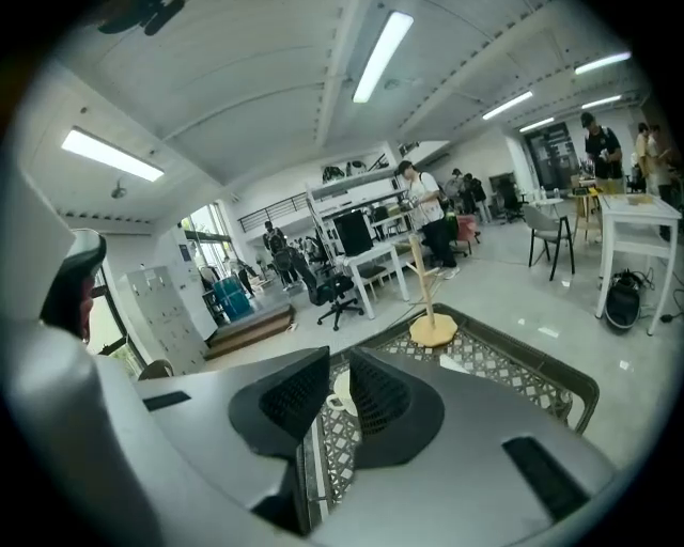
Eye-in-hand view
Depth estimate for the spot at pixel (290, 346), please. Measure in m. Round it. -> Depth: 1.98 meters.
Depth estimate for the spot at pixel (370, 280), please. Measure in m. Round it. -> Depth: 2.18 meters.
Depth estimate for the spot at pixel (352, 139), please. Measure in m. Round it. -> Depth: 2.81 meters.
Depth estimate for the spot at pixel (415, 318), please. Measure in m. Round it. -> Depth: 0.62 meters.
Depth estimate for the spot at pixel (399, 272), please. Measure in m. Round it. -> Depth: 1.89 meters.
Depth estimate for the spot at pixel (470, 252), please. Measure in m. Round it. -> Depth: 2.41 meters.
